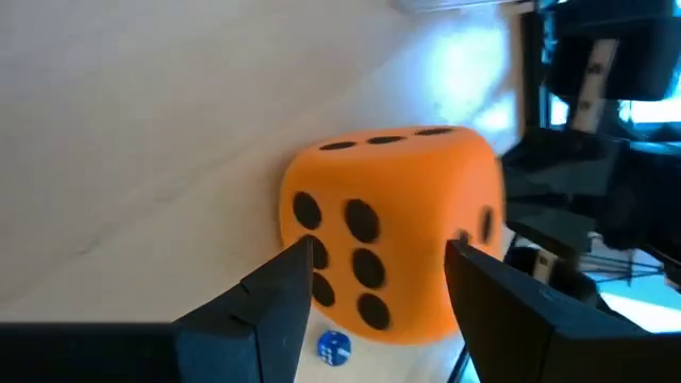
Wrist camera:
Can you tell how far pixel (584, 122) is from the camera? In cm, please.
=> 20.7 cm.
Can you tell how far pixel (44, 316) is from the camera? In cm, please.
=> 11.2 cm.
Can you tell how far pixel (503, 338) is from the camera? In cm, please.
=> 7.3 cm.
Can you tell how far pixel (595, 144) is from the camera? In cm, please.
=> 19.8 cm.
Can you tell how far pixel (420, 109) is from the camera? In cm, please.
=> 28.9 cm.
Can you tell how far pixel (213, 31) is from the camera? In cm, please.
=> 14.1 cm.
